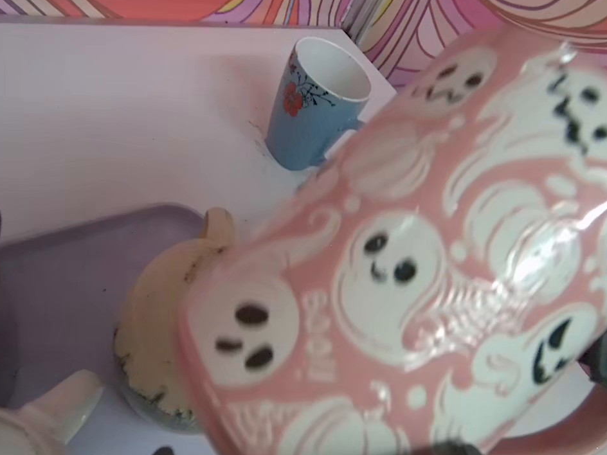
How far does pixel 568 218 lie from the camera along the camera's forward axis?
8.8 centimetres

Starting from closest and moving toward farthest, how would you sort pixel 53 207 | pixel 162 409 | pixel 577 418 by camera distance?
pixel 577 418 < pixel 162 409 < pixel 53 207

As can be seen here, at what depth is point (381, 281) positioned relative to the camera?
0.277ft

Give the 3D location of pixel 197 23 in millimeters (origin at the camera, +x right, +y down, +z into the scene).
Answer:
(-135, -244, 556)

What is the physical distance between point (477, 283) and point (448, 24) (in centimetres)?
67.3

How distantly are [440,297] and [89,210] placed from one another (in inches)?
11.92

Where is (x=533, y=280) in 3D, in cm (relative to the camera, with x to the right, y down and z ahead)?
(4.7, 1.0, 8.7)

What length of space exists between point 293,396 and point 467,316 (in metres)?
0.037

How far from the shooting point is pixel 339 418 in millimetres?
82

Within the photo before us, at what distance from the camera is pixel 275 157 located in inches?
17.62

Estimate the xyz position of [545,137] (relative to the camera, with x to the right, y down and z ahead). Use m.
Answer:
(0.050, -0.017, 0.088)

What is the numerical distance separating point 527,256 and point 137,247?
11.29 inches

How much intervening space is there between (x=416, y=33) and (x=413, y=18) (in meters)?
0.022

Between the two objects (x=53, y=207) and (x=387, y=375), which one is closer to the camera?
(x=387, y=375)

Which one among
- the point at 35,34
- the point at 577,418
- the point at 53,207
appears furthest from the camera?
the point at 35,34

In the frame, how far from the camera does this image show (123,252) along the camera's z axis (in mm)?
313

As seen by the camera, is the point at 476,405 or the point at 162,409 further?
the point at 162,409

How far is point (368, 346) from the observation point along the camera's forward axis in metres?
0.083

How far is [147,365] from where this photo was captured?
0.213m

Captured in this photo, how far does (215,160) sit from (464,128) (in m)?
0.343

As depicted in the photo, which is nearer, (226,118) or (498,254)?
(498,254)

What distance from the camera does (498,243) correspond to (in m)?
0.086

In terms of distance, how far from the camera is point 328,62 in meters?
0.425
